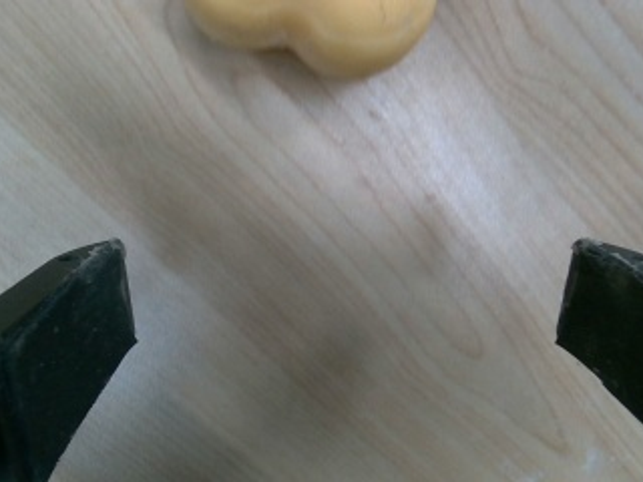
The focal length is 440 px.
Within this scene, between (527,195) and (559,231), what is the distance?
0.050 feet

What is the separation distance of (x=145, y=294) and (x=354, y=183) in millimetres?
61

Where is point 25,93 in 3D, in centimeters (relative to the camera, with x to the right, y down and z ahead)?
(-6.8, -3.4, 10.0)

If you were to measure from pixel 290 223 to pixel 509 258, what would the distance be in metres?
0.063

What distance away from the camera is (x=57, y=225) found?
0.106 metres

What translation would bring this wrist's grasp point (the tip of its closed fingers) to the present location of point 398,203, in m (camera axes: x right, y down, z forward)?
(0.012, -0.016, 0.004)

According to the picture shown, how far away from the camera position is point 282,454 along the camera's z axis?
0.128m

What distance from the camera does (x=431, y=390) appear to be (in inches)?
5.11

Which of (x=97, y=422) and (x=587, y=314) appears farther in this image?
(x=97, y=422)

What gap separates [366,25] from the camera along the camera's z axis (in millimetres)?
81

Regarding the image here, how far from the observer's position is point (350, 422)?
128 millimetres

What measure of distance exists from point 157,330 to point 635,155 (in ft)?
0.463

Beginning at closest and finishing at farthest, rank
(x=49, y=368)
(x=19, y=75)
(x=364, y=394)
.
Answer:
(x=49, y=368), (x=19, y=75), (x=364, y=394)

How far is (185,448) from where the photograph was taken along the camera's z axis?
0.123 meters

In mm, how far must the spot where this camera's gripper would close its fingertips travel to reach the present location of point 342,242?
8

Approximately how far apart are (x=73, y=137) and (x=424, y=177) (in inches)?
3.46

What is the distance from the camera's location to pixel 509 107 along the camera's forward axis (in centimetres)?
11.6

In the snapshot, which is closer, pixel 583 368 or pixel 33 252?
pixel 33 252

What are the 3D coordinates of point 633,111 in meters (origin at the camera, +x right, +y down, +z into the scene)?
(0.087, -0.036, 0.121)

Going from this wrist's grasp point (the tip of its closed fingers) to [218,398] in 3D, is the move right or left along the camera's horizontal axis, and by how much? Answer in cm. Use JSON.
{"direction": "left", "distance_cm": 3.7}

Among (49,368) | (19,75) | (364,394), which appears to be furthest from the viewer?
(364,394)

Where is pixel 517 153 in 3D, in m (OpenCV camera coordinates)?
(0.053, -0.024, 0.119)

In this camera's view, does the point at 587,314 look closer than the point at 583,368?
Yes

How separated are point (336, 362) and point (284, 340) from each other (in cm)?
1.6

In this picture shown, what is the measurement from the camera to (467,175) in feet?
0.387

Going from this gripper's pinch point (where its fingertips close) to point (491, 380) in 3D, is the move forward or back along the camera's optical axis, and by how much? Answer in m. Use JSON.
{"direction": "forward", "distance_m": 0.019}

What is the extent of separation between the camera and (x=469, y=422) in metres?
0.134
